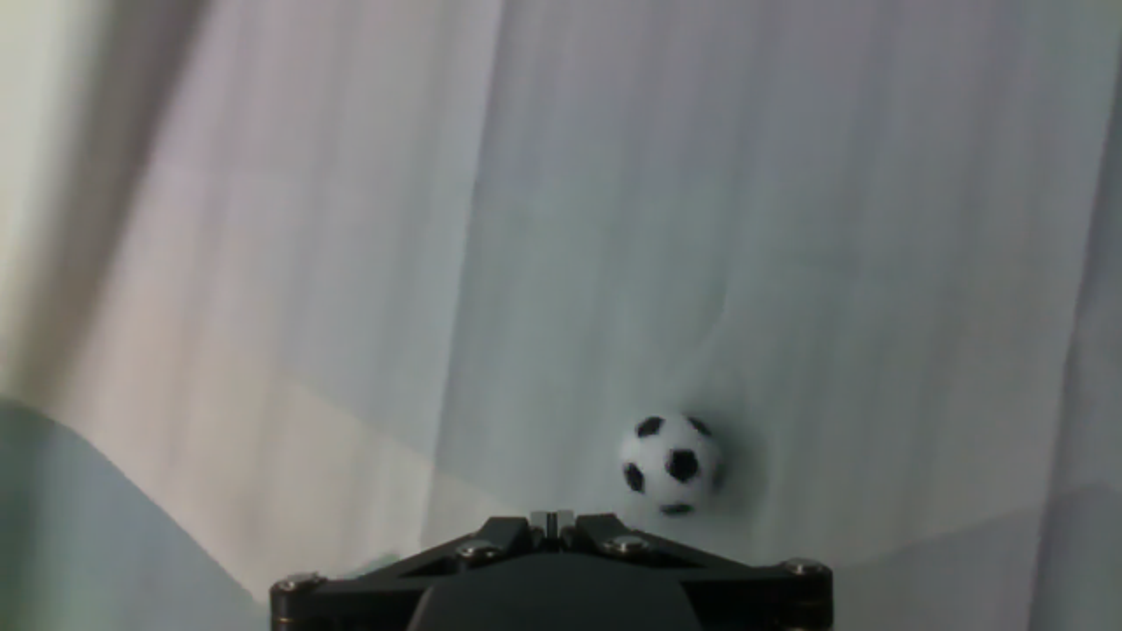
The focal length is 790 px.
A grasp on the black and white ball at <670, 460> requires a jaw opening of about 3.5 centimeters.
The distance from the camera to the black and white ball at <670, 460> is 28.7 centimeters.
